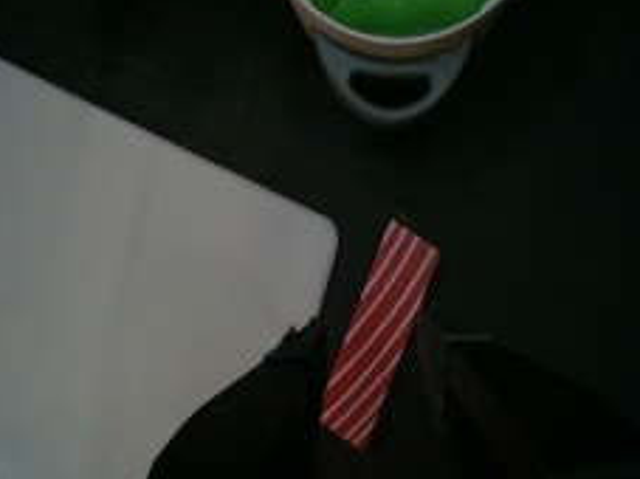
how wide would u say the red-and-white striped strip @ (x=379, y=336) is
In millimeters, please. 25 millimeters.
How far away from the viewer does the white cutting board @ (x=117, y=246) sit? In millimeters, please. 217 millimeters.
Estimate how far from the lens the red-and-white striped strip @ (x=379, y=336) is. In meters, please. 0.200 meters.
